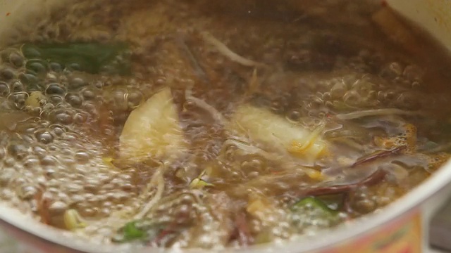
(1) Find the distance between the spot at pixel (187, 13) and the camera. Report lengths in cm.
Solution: Somewhere near 45.1 cm.
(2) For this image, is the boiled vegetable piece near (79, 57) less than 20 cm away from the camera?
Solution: no
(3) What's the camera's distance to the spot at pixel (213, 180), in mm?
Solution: Its depth is about 370 mm.
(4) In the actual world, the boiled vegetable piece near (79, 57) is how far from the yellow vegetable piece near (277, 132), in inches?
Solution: 4.2 in
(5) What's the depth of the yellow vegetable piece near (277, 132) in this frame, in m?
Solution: The camera is 0.388 m from the yellow vegetable piece near (277, 132).
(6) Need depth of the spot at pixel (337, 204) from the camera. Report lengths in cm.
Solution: 35.5 cm from the camera.
